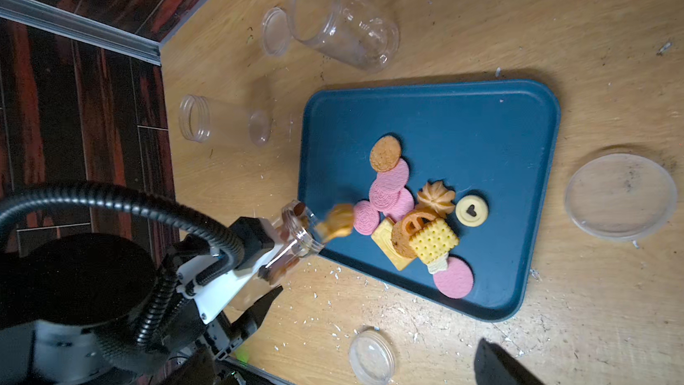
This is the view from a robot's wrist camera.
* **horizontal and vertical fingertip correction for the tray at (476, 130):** right by 13.3 centimetres, then up by 2.5 centimetres
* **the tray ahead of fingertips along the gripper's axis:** 22.0 centimetres
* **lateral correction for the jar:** left
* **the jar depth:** 26.9 centimetres
